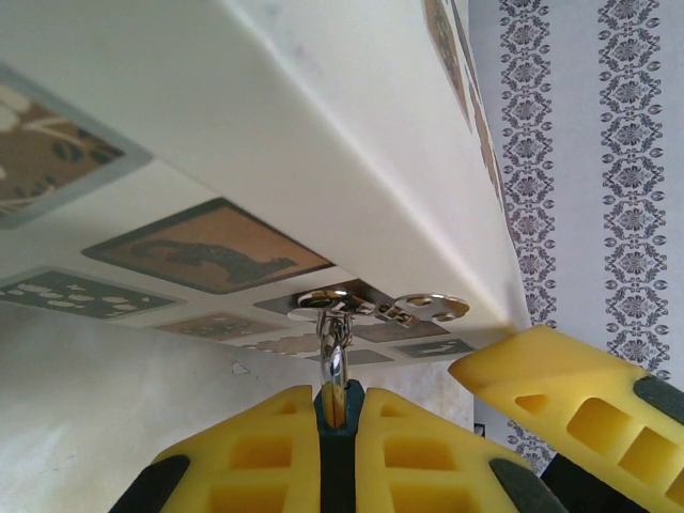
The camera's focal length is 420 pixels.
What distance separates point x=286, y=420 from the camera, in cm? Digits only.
7.6
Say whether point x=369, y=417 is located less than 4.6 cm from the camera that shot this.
no
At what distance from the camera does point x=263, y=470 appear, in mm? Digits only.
60
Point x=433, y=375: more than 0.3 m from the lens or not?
yes
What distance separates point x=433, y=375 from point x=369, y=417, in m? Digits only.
0.386
